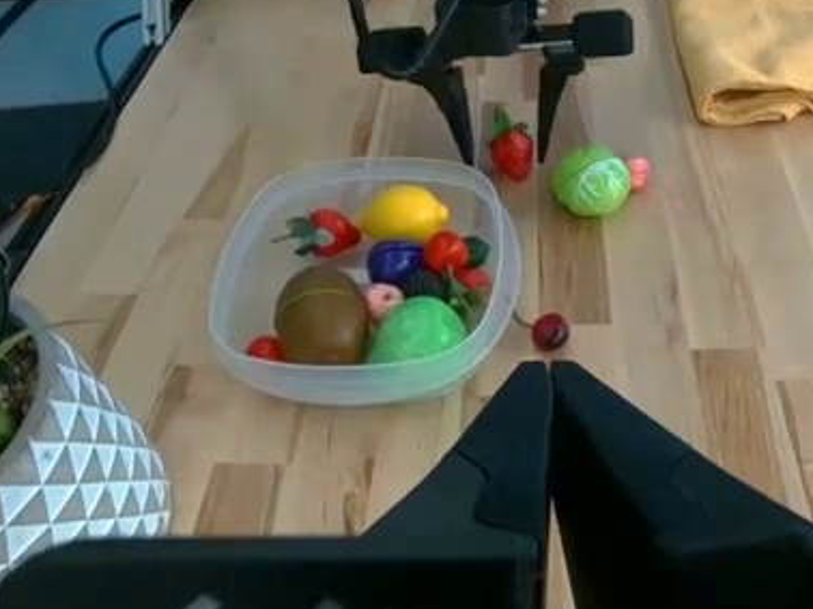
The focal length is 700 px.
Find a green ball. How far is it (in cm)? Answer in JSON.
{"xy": [592, 171], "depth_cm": 45.1}
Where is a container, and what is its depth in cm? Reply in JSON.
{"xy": [338, 183], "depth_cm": 50.2}
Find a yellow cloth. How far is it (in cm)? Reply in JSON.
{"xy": [811, 29], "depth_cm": 54.8}
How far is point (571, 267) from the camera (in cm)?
44.7
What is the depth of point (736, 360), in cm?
39.3
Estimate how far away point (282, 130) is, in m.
0.561
